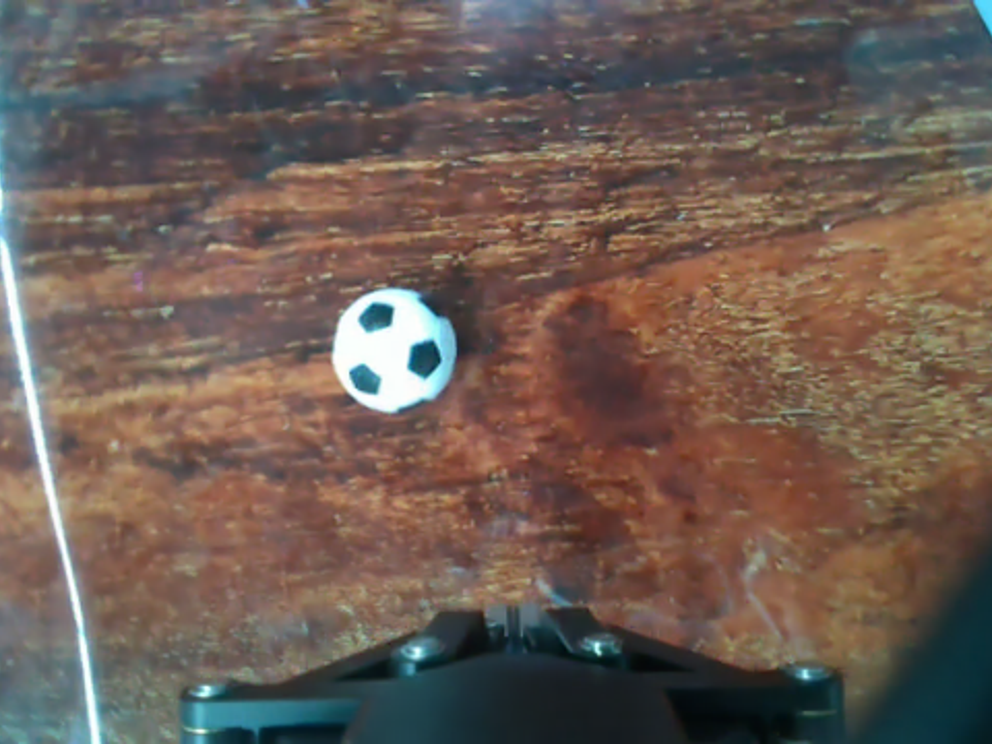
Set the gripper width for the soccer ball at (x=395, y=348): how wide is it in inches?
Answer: 1.3 inches
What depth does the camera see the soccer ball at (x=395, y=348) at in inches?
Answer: 10.0 inches
